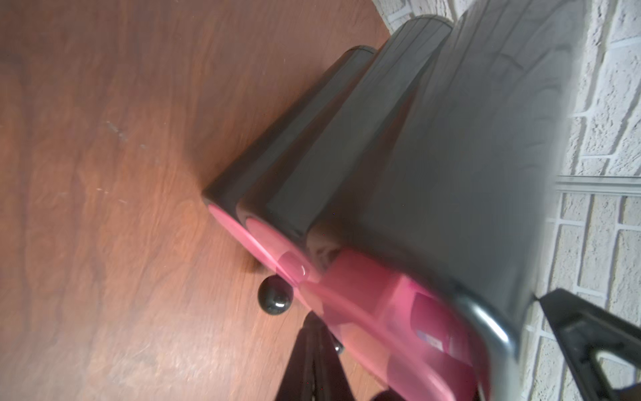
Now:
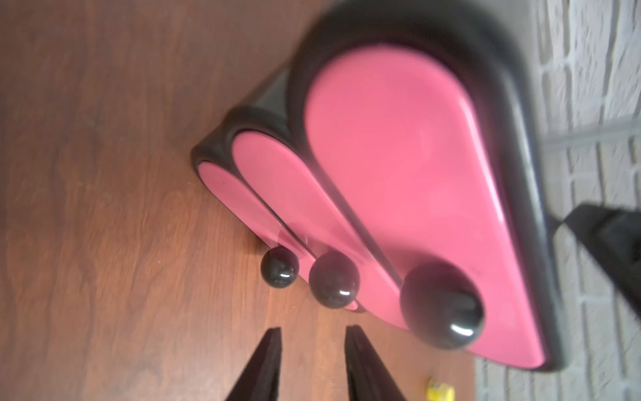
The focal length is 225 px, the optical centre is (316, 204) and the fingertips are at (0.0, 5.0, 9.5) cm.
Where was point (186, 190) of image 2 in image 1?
[197, 200]
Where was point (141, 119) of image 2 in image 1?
[163, 127]
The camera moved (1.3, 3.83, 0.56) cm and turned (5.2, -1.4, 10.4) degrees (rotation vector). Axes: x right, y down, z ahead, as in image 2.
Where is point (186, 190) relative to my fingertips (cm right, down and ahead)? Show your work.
Match in image 1: (197, 200)
Lens distortion: small
Without the rotation = (197, 200) rotated by (-5.2, 1.4, -10.4) degrees = (206, 241)
Shift in y = 241 - 190 = 51 px
Pixels from centre = 241 - 204 = 37 px
Depth = (focal length * move down - pixels from centre * move ahead) / shift = (225 * 3.83 - 37 * 0.56) / 51 = (861.75 - 20.72) / 51 = 841.03 / 51 = 16.5 cm
Right of the camera = (x - centre x) * depth / focal length = (186 - 316) * 16.5 / 225 = -9.5 cm
Down from the camera = (y - centre y) * depth / focal length = (190 - 204) * 16.5 / 225 = -1.0 cm
From the fingertips = (right, down, depth) - fingertips = (-9.5, -1.0, 16.5) - (0.0, 5.0, 9.5) = (-9.5, -6.0, 7.0) cm
Would the fingertips close on that exact spot? no
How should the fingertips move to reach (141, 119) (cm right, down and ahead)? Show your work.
Match in image 1: (163, 127)
Lens distortion: small
Without the rotation = (163, 127) rotated by (-5.2, 1.4, -10.4) degrees = (165, 177)
Shift in y = 177 - 119 = 58 px
Pixels from centre = 177 - 204 = -27 px
Depth = (focal length * move down - pixels from centre * move ahead) / shift = (225 * 3.83 - (-27) * 0.56) / 58 = (861.75 - (-15.12)) / 58 = 876.87 / 58 = 15.1 cm
Right of the camera ≈ -11.8 cm
Down from the camera ≈ -5.4 cm
From the fingertips = (right, down, depth) - fingertips = (-11.8, -5.4, 15.1) - (0.0, 5.0, 9.5) = (-11.8, -10.4, 5.6) cm
Would the fingertips close on that exact spot? no
